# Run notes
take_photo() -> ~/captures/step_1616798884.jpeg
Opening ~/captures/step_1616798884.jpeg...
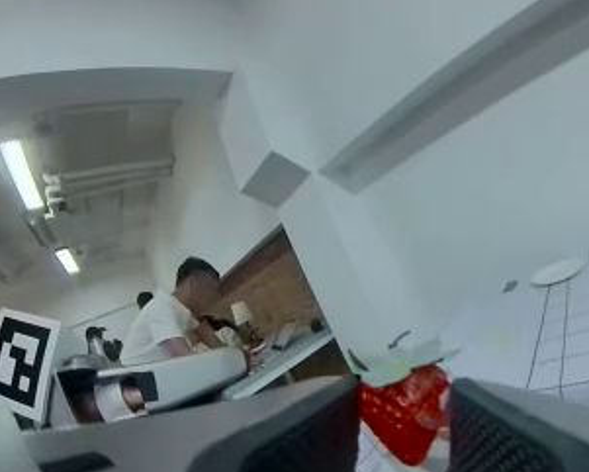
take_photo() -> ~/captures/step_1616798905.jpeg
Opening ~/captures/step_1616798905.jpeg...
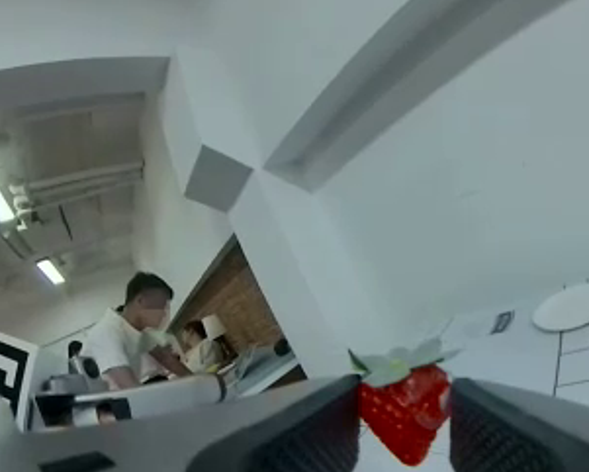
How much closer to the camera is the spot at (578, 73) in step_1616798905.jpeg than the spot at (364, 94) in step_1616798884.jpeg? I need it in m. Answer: 0.658 metres
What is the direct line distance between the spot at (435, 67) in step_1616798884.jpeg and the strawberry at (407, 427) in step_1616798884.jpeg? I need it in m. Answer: 0.976 metres
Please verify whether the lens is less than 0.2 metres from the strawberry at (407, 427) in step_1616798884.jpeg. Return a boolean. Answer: true
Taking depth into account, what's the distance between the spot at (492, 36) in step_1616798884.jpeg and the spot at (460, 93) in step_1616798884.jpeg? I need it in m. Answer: 0.246 metres
